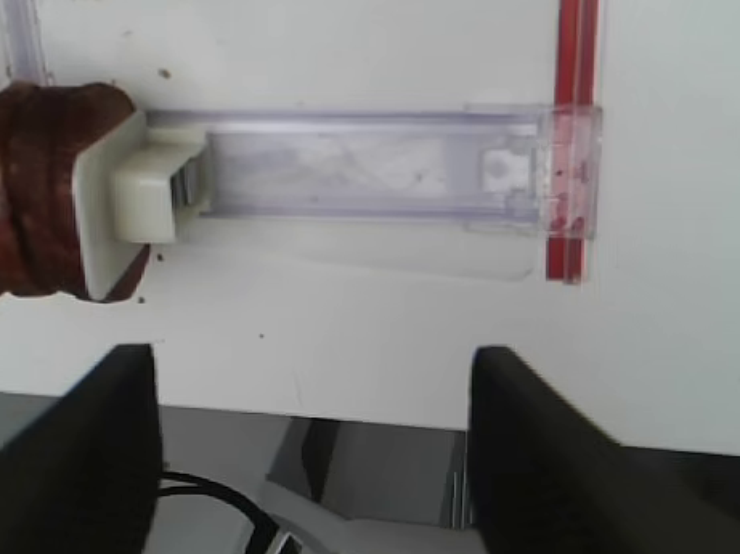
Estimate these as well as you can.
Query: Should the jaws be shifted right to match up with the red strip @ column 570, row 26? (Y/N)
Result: Y.
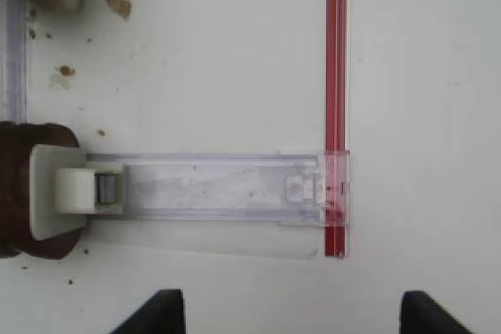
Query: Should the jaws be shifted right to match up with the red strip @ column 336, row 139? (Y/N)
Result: Y.
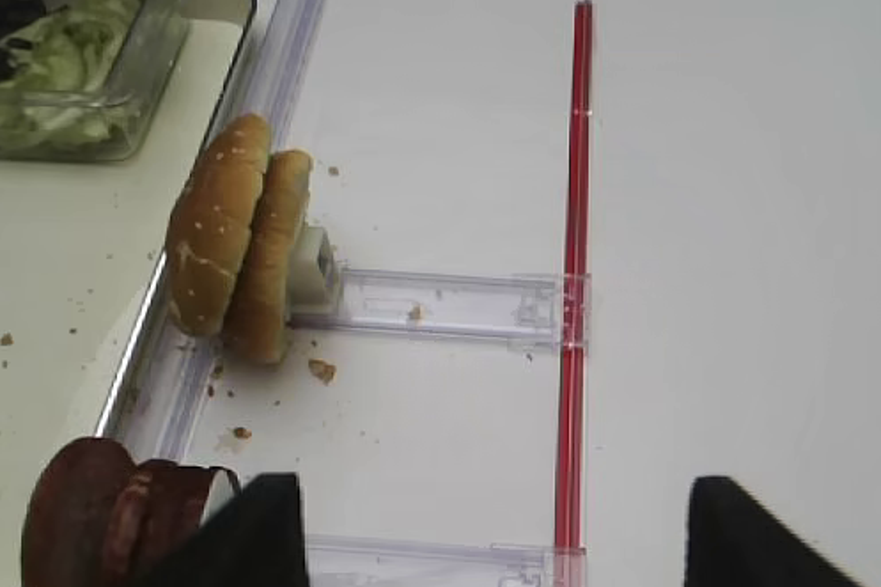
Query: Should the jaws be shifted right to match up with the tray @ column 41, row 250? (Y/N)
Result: N.
